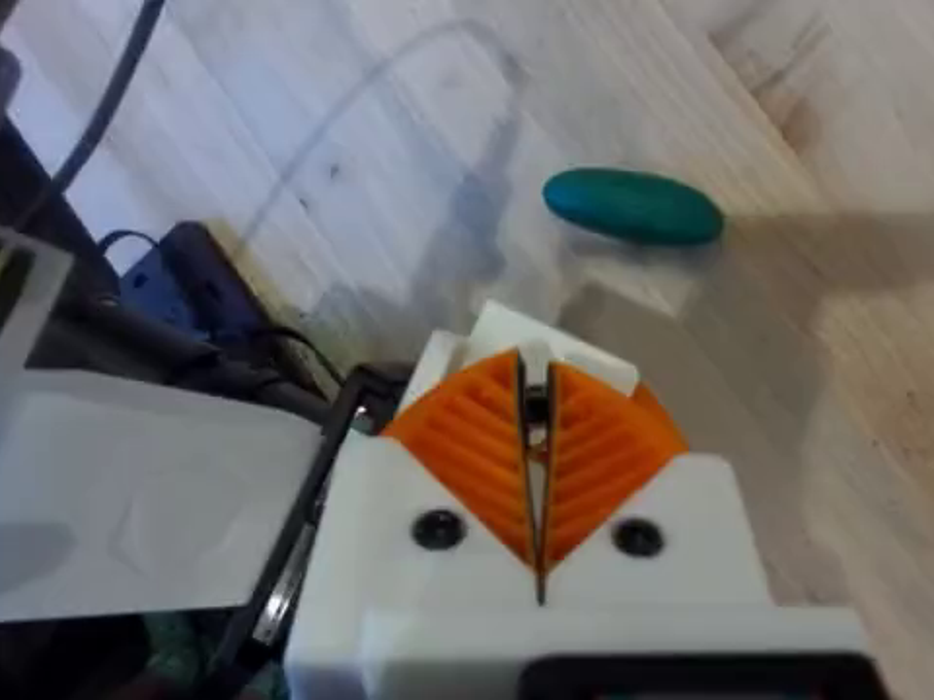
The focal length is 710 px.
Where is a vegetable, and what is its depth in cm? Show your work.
Location: (633, 203)
Edges: (541, 191), (722, 221)
Span in the image = √((722 − 541)² + (221 − 191)²) = 183 px
Actual span ≈ 9.0 cm
Depth = focal length × actual span ÷ span in the image = 710 × 9.0 ÷ 183 = 34.9 cm
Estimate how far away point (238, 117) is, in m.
0.417
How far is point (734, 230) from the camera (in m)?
0.361
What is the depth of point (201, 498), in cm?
18.7
